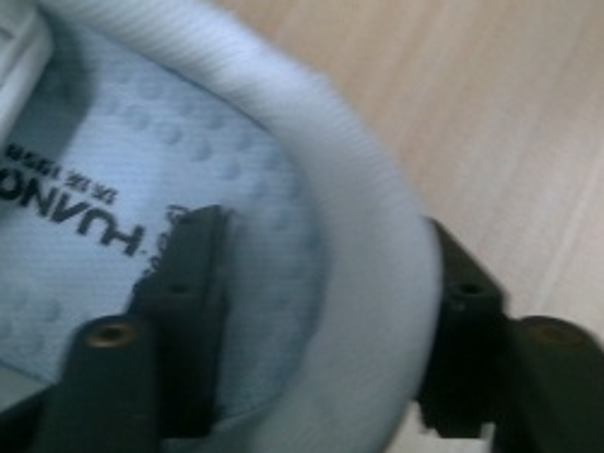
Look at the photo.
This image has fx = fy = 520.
Q: what depth is the point at (458, 418) at
A: 8.5 centimetres
Q: In this image, which is closer: the printed insole at (102, 206) or the padded heel collar at (366, 206)?
A: the padded heel collar
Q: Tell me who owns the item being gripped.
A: The photo can't show who owns it, so I can't tell.
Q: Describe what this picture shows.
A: A close-up of dark gripper fingers on either side of the padded rim of a pale shoe, with dark lettering on its bumpy insole, above a light wood-grain surface.
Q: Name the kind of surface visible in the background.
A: a light wood-grain surface
Q: Measure the printed insole at (102, 206) to the padded heel collar at (366, 206), straight line.
A: 7.6 centimetres
